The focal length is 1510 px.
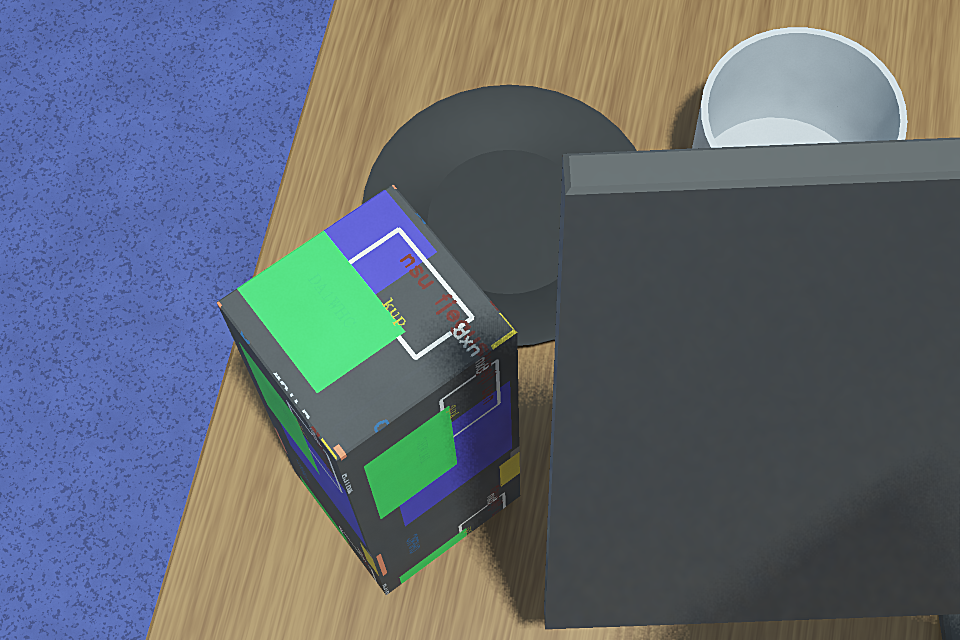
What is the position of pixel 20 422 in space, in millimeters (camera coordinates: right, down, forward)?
(-440, 98, 1443)

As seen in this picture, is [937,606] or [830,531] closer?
[830,531]

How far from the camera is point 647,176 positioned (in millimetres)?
255

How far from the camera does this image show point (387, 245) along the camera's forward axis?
518 millimetres

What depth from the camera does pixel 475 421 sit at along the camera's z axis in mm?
550

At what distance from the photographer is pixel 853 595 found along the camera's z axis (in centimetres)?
53.6

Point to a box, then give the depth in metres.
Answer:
(385, 384), 0.498 metres

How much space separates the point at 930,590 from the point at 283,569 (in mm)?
281

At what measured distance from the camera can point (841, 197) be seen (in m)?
0.26

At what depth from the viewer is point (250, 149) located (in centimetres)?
155.6

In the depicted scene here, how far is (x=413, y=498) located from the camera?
575mm

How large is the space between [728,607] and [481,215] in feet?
0.84

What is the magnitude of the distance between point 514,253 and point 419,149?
0.07 metres

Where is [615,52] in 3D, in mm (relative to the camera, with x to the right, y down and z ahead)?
(69, -137, 770)

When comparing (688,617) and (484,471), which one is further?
(484,471)

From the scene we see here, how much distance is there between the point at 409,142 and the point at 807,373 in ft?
1.40

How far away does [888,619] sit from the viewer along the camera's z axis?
2.133 feet

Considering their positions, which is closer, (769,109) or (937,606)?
(937,606)
